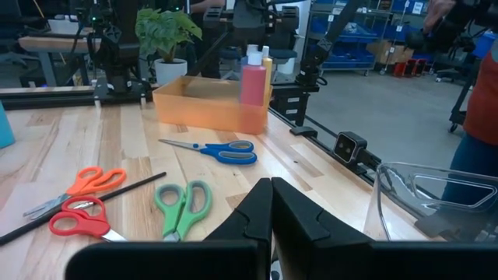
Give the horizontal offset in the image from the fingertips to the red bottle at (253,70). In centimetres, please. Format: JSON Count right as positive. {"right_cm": -0.7}
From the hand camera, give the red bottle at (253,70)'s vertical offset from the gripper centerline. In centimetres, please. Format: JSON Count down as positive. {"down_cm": -2.0}
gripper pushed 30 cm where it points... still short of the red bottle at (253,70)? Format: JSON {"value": true}
